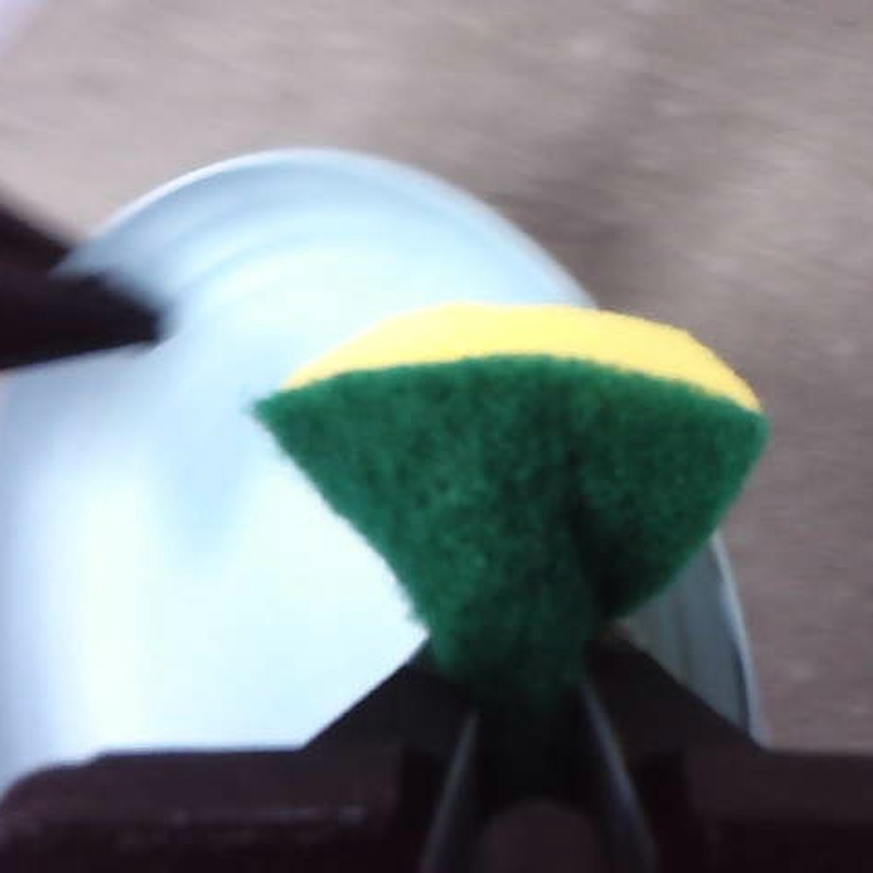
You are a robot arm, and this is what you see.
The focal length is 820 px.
Looking at the picture, what's the actual width of the cloth at column 522, row 493? Use cm. Reply in plain English.
Answer: The cloth at column 522, row 493: about 4.8 centimetres.
Between the cloth at column 522, row 493 and the plate at column 188, row 548, which is nearer the lens? Reply in plain English.
Answer: The nearer one is the cloth.
